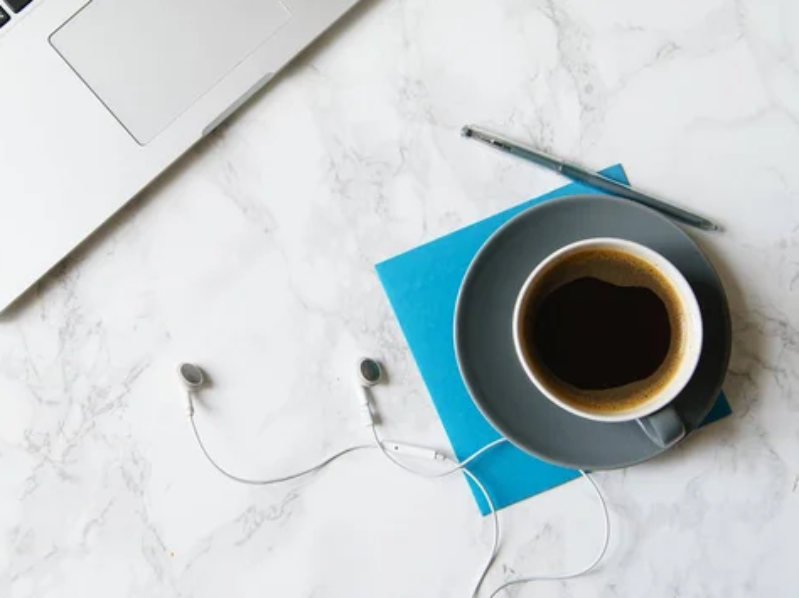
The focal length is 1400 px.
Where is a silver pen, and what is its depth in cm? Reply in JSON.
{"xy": [587, 179], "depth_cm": 76.0}
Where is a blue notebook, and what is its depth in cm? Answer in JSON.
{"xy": [435, 351], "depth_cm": 76.4}
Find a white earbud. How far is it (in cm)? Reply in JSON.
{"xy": [364, 388], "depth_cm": 76.3}
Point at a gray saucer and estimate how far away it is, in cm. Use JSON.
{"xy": [499, 354], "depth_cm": 74.4}
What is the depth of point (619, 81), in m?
0.77
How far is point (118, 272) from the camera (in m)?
0.77
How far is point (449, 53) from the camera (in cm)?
77.6
